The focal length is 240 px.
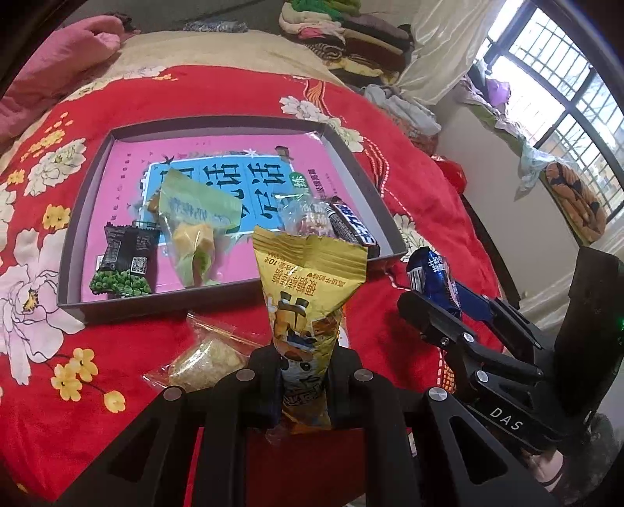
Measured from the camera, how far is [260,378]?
3.13 inches

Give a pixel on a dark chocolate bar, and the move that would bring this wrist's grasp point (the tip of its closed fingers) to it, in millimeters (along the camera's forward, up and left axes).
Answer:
(351,228), offset (90, 71, -41)

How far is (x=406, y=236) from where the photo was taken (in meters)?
0.293

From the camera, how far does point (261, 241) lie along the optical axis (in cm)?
7.8

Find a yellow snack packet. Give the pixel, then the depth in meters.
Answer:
(307, 296), 0.069 meters

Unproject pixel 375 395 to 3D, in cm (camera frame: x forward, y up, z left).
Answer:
(6.7, -4.1, -2.2)

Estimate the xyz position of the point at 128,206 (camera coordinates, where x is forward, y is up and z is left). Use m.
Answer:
(0.181, 0.059, 0.173)

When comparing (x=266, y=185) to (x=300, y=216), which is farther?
(x=266, y=185)

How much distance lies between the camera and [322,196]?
26.2cm

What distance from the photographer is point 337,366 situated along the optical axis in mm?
86

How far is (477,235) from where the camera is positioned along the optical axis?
133.7 cm

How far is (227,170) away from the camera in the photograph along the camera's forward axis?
0.238 m

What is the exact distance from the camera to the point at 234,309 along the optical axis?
0.174 m

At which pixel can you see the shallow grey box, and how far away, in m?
(353, 164), 0.279 m

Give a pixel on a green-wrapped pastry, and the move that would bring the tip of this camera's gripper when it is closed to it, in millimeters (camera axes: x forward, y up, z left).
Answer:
(194,222), offset (36, 69, 85)

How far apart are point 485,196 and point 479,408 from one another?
1695 millimetres

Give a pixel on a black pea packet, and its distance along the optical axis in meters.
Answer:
(124, 259), 0.135 meters

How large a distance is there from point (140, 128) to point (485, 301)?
0.400 metres

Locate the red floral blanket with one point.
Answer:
(46, 409)

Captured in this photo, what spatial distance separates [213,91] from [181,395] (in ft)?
1.553

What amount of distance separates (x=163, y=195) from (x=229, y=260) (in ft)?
0.250

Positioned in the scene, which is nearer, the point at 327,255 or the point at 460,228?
the point at 327,255

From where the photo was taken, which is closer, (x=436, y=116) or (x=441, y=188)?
(x=441, y=188)
